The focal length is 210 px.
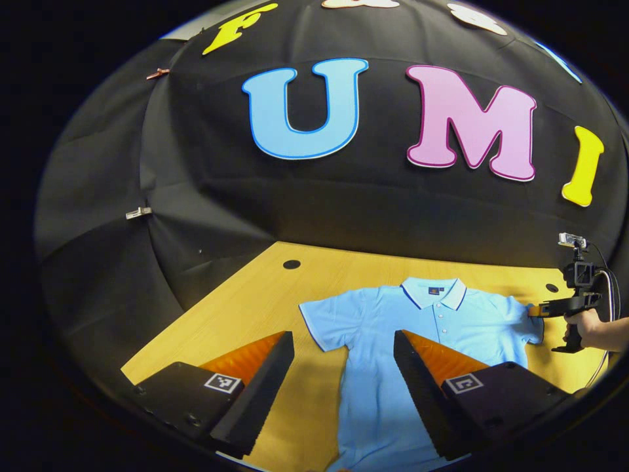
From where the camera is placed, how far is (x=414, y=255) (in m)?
0.559

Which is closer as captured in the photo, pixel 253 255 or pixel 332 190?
pixel 332 190

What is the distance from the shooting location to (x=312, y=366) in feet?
0.927

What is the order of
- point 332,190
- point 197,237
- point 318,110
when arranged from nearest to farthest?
1. point 318,110
2. point 332,190
3. point 197,237

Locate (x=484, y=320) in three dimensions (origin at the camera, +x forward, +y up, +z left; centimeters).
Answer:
(28.8, -19.9, -33.9)

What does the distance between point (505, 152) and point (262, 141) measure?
0.621 meters

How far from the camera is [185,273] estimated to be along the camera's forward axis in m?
0.674

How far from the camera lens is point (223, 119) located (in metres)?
0.499

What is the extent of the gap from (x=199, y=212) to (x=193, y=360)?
54.5 centimetres

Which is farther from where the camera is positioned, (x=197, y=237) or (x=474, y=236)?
(x=197, y=237)

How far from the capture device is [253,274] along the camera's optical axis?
1.853ft

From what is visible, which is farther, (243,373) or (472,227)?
(472,227)

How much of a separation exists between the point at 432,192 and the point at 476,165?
5.49 inches

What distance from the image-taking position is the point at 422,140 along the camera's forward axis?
376 millimetres

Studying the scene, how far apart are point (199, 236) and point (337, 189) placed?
0.520 metres

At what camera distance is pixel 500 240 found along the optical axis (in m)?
0.421

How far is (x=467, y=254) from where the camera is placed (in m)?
0.492

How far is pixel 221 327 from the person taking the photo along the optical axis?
0.373m

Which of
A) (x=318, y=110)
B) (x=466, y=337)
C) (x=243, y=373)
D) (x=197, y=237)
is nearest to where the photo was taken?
(x=243, y=373)

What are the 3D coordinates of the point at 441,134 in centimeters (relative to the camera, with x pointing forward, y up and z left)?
(35.1, 26.3, -27.0)

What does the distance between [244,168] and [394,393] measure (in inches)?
26.77

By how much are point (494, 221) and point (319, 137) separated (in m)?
0.520

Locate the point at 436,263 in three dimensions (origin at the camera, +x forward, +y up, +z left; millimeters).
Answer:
(530, -90, -353)
